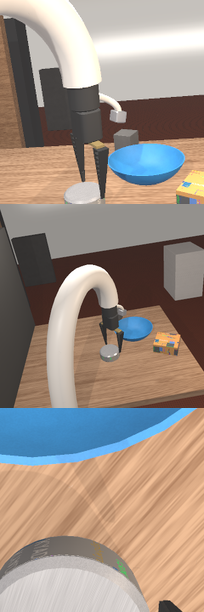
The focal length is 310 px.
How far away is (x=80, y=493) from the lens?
163 millimetres

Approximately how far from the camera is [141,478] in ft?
0.539

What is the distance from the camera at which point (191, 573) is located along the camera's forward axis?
181 mm

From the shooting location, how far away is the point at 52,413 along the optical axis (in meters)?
0.129

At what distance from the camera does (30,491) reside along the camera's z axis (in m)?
0.160

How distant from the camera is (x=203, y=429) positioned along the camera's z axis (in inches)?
6.33
